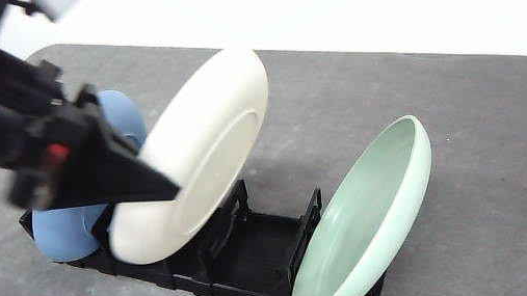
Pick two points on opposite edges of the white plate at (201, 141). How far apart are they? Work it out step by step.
Physical span: about 19.5 cm
Edge pixels: (134, 262), (250, 50)
Span in pixels = sqrt((250 - 134)^2 + (262 - 50)^2) = 242 px
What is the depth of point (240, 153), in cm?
44.0
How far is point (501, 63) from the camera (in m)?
0.649
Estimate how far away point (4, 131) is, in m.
0.272
